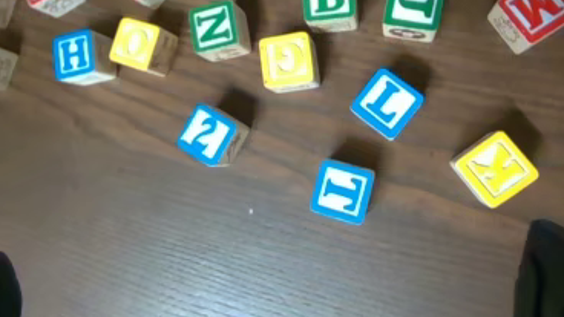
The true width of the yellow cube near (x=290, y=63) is 3.2 cm.
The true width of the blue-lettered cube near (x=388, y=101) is 2.9 cm.
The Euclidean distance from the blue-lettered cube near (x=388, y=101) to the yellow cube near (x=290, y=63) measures 6.0 cm.
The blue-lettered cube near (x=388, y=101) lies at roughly 27.7 cm from the camera.
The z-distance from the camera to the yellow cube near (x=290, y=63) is 29.4 cm.
